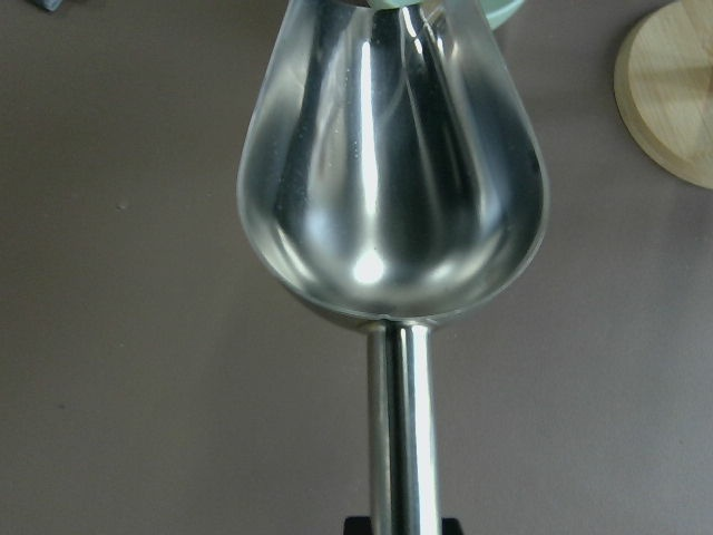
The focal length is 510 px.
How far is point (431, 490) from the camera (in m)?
0.107
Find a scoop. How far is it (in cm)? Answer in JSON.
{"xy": [392, 184], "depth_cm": 17.1}
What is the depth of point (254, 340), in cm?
33.3
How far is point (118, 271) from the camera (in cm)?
34.4
